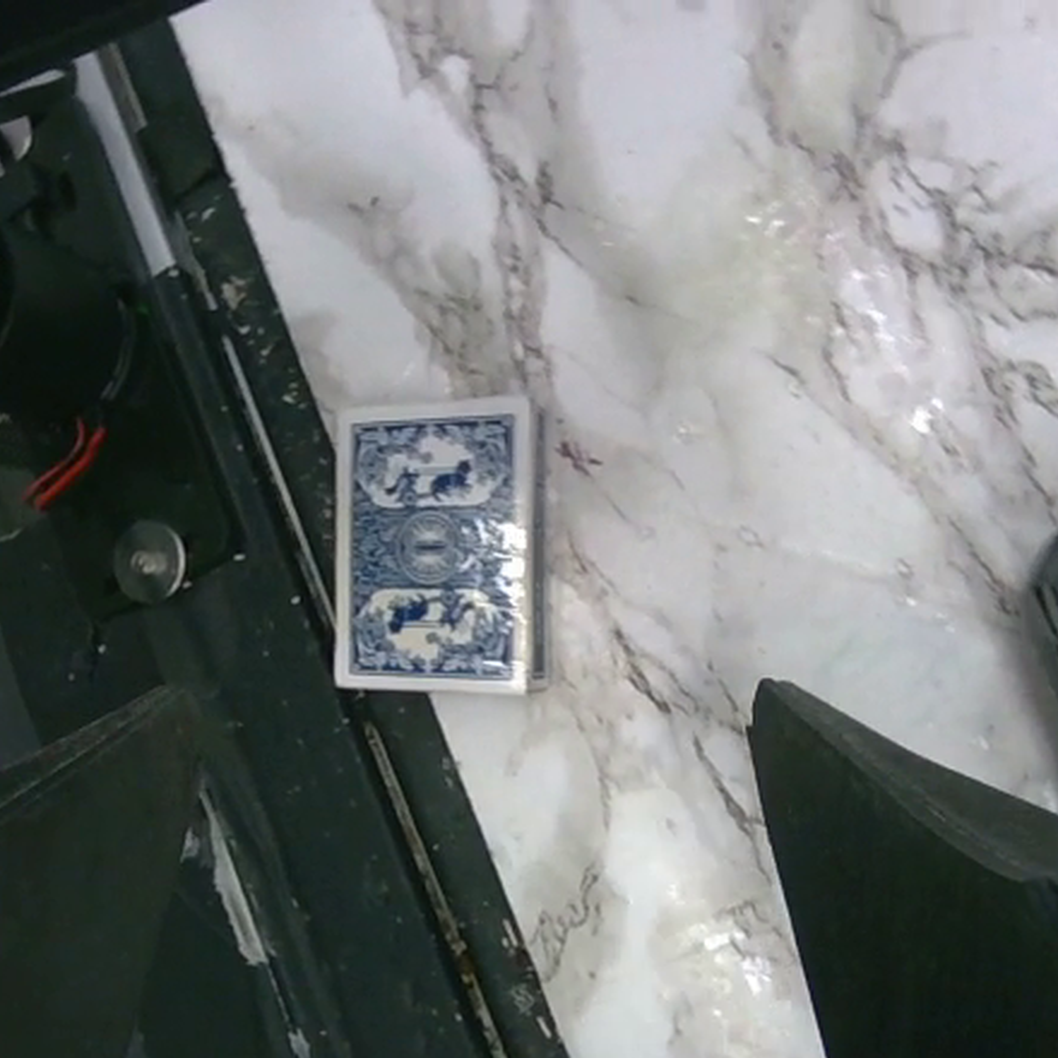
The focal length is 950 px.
- Planning a pinch grasp: is the blue-backed card deck narrower than the 6 in finger gap? (yes/no)
- yes
- What is the distance between the camera and the blue-backed card deck? (Unit: inches)
- approximately 11.5 in
